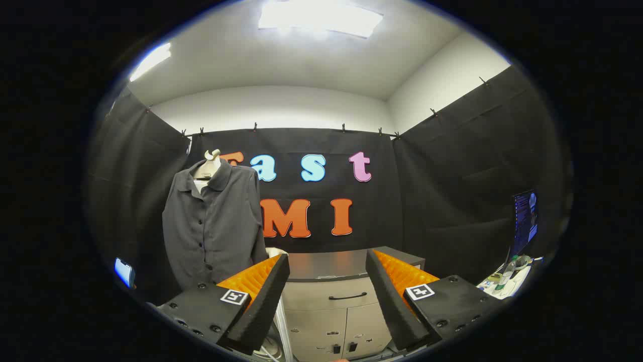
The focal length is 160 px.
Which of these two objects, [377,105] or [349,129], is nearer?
[349,129]

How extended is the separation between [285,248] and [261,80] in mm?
2668

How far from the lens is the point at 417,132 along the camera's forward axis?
1.301 metres

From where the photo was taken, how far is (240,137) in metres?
1.395

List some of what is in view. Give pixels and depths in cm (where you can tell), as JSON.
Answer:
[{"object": "lit monitor", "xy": [525, 221]}, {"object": "grey cabinet", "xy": [331, 296], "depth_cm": 42.4}]

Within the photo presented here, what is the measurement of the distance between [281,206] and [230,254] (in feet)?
2.745

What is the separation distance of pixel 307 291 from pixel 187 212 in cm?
57.6

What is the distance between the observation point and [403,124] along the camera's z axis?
79.13 inches

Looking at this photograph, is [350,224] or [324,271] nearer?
[324,271]

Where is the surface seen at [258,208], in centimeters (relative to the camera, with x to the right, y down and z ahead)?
(-25.4, 8.9, 57.9)

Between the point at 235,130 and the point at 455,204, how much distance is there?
6.834ft

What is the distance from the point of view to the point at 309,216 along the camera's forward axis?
134.1cm

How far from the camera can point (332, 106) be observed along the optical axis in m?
2.129

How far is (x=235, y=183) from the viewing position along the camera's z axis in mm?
584

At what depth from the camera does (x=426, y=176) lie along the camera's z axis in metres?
1.231

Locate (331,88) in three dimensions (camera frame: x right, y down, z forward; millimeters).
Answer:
(87, -1837, 2216)

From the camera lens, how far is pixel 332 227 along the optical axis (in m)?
1.360

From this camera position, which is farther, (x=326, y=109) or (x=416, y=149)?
(x=326, y=109)
